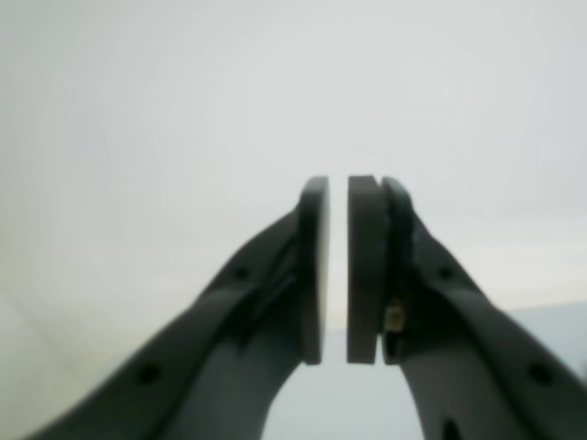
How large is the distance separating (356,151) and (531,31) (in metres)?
0.248

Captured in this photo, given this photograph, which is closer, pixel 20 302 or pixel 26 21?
pixel 26 21

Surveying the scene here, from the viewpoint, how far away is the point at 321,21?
0.489 m

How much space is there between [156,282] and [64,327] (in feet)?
0.682

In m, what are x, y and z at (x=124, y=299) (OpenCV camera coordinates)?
(-0.272, 0.131, 0.753)

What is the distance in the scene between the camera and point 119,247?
0.687m

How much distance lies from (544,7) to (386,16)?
17.7cm

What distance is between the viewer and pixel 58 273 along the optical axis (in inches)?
28.50

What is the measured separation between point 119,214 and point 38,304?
0.832 feet

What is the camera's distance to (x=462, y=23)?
18.77 inches

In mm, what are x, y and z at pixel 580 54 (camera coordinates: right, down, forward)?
(341, -198, 482)

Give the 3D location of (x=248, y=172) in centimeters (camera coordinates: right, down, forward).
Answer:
(-5.7, -6.4, 60.1)

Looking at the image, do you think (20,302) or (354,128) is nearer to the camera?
(354,128)

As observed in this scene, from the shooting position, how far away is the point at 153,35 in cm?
51.2

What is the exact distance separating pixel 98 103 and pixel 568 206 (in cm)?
64.9

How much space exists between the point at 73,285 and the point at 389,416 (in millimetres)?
529

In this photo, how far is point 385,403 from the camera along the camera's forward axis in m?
0.589

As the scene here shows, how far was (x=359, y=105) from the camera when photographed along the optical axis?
1.770 ft

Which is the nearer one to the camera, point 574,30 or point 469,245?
point 574,30

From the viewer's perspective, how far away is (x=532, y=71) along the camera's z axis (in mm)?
499

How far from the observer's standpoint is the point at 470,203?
606mm
